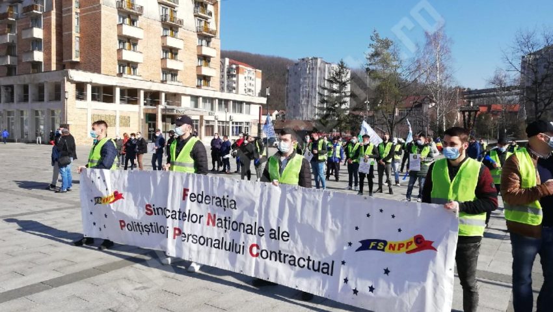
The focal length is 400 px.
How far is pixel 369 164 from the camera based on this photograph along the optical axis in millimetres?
11852

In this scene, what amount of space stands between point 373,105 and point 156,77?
2881cm

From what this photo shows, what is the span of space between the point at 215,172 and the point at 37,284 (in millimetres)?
14188

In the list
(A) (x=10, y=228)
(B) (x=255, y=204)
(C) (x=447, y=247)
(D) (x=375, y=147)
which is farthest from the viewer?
(D) (x=375, y=147)

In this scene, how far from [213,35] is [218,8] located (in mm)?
5463

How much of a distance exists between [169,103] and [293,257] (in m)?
50.4

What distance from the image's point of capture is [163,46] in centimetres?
5297

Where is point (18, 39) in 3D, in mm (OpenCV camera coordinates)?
(-33310, -15038, 51625)

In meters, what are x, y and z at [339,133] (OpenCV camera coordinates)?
(9.27, -3.23, 58.44)

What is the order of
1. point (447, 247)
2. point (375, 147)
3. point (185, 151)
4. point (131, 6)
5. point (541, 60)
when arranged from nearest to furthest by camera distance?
1. point (447, 247)
2. point (185, 151)
3. point (375, 147)
4. point (541, 60)
5. point (131, 6)

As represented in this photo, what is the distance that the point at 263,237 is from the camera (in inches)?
185

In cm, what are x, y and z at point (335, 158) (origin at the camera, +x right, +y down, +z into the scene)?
(245, 11, 1662)

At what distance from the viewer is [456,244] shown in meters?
3.67

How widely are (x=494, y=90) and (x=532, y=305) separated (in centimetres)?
4175

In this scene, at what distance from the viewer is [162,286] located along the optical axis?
4.88m

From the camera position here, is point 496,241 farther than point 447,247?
Yes

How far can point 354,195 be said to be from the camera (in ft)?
13.4

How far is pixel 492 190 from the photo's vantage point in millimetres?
3785

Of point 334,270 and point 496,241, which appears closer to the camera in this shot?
point 334,270

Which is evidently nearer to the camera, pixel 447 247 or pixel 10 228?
pixel 447 247

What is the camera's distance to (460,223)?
379 centimetres

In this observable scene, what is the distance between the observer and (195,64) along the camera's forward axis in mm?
58031

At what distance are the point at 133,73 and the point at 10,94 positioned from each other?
14892 mm
